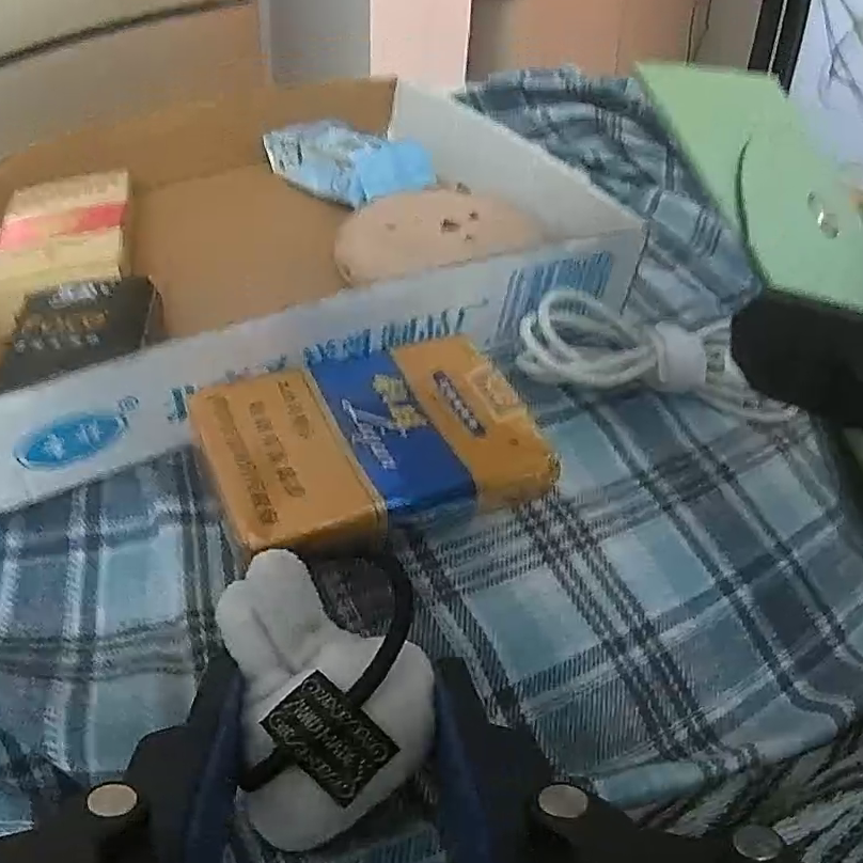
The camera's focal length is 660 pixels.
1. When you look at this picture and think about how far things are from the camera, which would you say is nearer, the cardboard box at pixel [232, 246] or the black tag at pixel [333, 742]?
The black tag is the nearer one.
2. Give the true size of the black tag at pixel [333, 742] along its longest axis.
I make the black tag at pixel [333, 742] about 2 cm.
